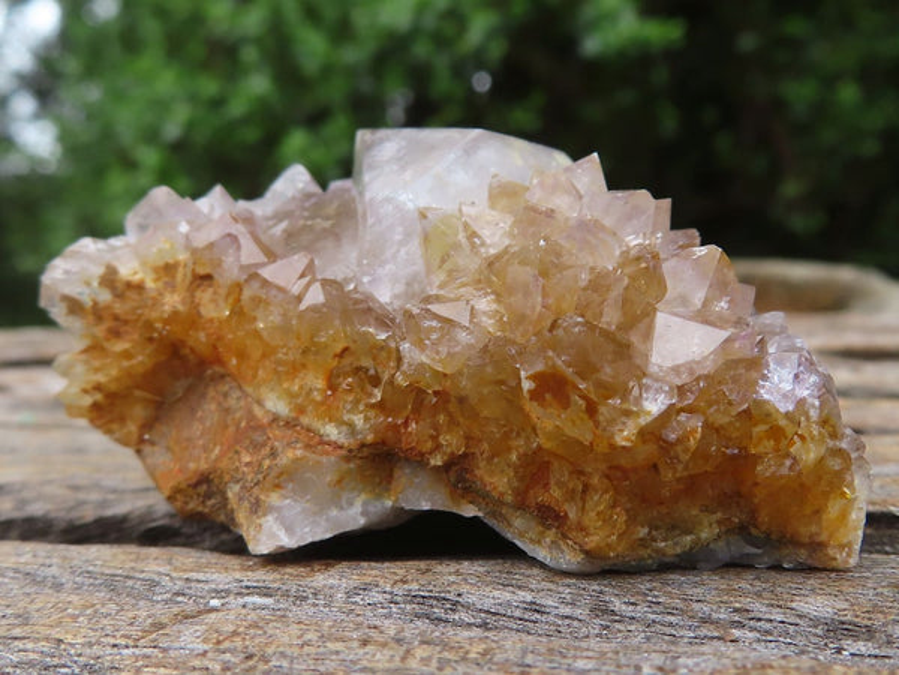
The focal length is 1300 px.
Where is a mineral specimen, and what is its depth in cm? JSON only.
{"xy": [462, 363], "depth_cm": 12.3}
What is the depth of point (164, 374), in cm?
14.4
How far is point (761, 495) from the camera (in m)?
0.127
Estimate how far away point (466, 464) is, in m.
0.129
